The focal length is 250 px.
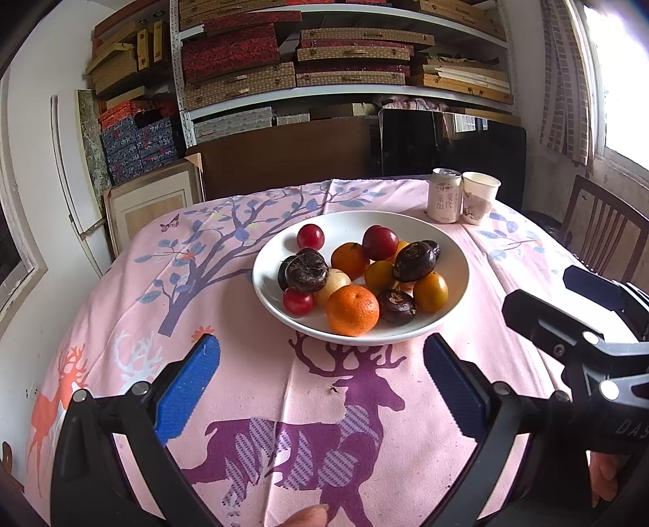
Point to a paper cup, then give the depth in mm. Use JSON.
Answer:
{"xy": [479, 198], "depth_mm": 352}

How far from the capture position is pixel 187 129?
95.1cm

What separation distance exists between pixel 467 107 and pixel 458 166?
1.301 feet

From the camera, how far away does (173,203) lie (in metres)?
1.035

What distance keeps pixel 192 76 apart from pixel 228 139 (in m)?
0.378

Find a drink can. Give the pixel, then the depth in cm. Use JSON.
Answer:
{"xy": [445, 196], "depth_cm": 37.3}

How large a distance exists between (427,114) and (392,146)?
0.811 feet

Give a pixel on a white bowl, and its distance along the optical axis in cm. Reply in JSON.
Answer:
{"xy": [454, 260], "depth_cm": 27.5}

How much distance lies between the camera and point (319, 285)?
23.1 centimetres

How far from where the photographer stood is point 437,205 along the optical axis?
0.392 metres

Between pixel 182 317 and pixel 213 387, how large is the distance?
115 millimetres

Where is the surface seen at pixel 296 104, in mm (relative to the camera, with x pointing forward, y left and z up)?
(1063, 122, 818)

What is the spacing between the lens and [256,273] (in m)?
0.271

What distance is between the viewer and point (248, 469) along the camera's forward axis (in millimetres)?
134

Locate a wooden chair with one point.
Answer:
(604, 227)

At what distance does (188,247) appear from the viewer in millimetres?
418

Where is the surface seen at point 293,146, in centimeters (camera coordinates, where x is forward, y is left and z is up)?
(104.8, 12.6, 55.2)

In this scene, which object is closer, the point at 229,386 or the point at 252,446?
the point at 252,446

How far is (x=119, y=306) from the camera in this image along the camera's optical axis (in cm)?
28.0

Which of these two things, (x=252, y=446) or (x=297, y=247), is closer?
(x=252, y=446)
